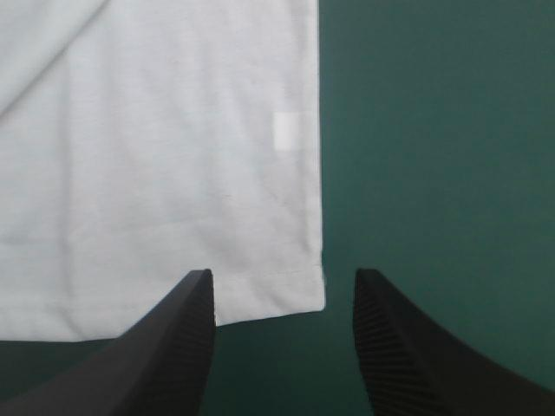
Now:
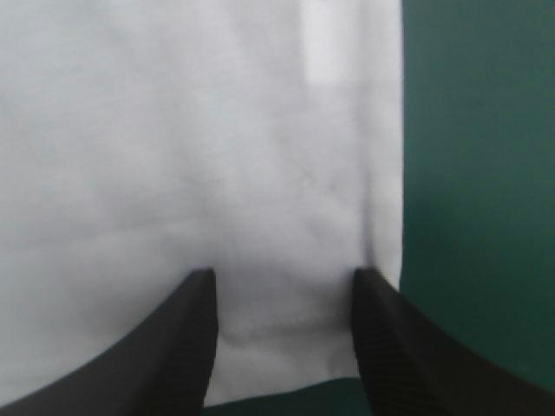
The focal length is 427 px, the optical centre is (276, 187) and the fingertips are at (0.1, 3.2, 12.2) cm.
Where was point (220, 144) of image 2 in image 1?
[230, 177]
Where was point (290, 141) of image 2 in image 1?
[264, 178]
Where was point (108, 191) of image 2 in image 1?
[168, 200]
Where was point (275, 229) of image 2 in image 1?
[255, 223]
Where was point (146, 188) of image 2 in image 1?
[188, 199]
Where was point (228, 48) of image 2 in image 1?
[238, 132]
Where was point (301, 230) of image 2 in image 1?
[268, 224]
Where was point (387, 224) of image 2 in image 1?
[313, 221]
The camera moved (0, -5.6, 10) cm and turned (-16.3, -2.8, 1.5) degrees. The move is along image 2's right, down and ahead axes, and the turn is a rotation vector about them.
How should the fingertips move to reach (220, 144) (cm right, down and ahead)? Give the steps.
In image 1: (230, 177)
Lens distortion: small
Without the rotation = (230, 177) rotated by (16.3, 2.8, -1.5) degrees = (248, 53)
Shift in y = 53 - 144 = -91 px
Pixels from centre = 53 - 187 = -134 px
Depth = (focal length * move down - pixels from centre * move ahead) / shift = (427 * (-5.6) - (-134) * 10) / (-91) = (-2391.2 - (-1340)) / (-91) = -1051.2 / (-91) = 11.6 cm
Right of the camera = (x - centre x) * depth / focal length = (220 - 276) * 11.6 / 427 = -1.5 cm
Down from the camera = (y - centre y) * depth / focal length = (144 - 187) * 11.6 / 427 = -1.2 cm
From the fingertips = (right, down, depth) - fingertips = (-1.5, -1.2, 11.6) - (0.1, 3.2, 12.2) = (-1.6, -4.4, -0.6) cm
Between the fingers? no
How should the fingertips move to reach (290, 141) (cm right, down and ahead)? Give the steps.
In image 1: (264, 178)
Lens distortion: small
Without the rotation = (264, 178) rotated by (16.3, 2.8, -1.5) degrees = (283, 52)
Shift in y = 52 - 141 = -89 px
Pixels from centre = 52 - 187 = -135 px
Depth = (focal length * move down - pixels from centre * move ahead) / shift = (427 * (-5.6) - (-135) * 10) / (-89) = (-2391.2 - (-1350)) / (-89) = -1041.2 / (-89) = 11.7 cm
Right of the camera = (x - centre x) * depth / focal length = (290 - 276) * 11.7 / 427 = 0.4 cm
Down from the camera = (y - centre y) * depth / focal length = (141 - 187) * 11.7 / 427 = -1.3 cm
From the fingertips = (right, down, depth) - fingertips = (0.4, -1.3, 11.7) - (0.1, 3.2, 12.2) = (0.3, -4.5, -0.5) cm
Between the fingers? no
